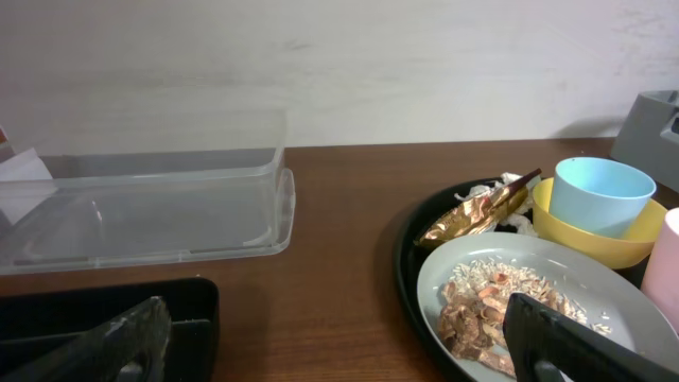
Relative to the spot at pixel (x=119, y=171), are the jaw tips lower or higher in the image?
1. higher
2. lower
2. lower
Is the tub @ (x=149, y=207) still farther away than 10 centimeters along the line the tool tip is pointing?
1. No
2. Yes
2. Yes
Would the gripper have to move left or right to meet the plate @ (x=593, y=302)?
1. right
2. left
1. right
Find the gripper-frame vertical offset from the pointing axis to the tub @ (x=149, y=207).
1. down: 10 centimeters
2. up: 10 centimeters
1. down: 10 centimeters
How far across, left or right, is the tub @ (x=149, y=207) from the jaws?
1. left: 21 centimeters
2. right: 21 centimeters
1. left: 21 centimeters
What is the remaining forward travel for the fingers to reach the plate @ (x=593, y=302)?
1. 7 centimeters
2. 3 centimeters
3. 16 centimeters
3. 16 centimeters
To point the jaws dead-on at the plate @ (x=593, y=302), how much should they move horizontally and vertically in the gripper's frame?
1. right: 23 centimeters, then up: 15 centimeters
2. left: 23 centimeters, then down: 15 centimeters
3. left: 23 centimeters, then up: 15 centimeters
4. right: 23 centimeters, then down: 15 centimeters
4. right: 23 centimeters, then down: 15 centimeters
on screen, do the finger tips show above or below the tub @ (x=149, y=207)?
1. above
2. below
2. below
